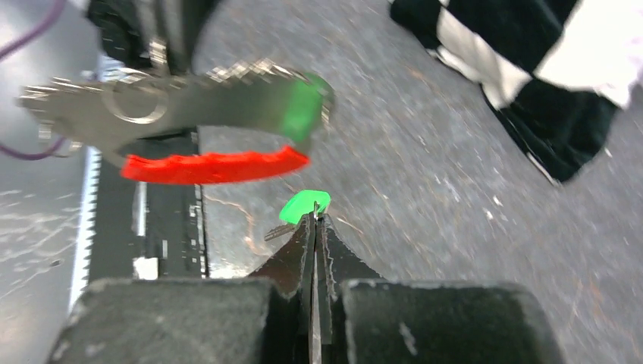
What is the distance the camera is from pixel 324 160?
41.9cm

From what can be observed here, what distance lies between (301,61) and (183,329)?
517mm

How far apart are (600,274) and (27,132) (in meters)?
0.704

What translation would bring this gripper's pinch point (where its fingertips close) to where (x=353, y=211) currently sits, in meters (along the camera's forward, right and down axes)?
(0.236, 0.041, 0.016)

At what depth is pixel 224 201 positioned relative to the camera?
0.381m

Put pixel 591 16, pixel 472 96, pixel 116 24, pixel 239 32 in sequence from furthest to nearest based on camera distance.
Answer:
pixel 239 32
pixel 472 96
pixel 591 16
pixel 116 24

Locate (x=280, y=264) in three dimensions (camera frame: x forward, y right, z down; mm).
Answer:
(89, -11, 22)

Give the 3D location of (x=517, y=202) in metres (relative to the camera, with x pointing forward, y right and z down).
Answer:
(0.407, 0.247, 0.025)

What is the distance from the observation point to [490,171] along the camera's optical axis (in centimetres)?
42.7

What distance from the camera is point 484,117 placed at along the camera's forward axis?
475 millimetres

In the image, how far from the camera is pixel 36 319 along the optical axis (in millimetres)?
304

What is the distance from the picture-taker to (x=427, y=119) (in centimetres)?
46.5

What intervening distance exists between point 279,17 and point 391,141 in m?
0.305

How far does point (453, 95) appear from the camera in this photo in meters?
0.494

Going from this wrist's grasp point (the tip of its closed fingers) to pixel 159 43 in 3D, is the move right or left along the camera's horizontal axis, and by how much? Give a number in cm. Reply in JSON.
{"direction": "left", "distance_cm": 6.8}

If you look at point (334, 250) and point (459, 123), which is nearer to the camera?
point (334, 250)

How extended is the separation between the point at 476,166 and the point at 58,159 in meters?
0.521

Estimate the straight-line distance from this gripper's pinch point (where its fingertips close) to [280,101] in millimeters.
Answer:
57

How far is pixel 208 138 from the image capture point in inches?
16.68

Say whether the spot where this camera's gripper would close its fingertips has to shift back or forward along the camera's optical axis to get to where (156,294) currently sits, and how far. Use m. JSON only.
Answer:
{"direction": "back", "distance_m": 0.116}

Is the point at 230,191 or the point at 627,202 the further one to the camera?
the point at 627,202

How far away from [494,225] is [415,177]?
10.8 cm

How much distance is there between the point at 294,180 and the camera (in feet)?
1.317

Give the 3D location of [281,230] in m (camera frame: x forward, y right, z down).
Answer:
(0.368, -0.043, 0.053)

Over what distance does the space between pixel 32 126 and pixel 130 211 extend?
0.190 m

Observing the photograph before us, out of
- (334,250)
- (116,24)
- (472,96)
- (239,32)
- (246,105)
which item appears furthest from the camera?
(239,32)

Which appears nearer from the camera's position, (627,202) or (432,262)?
(432,262)
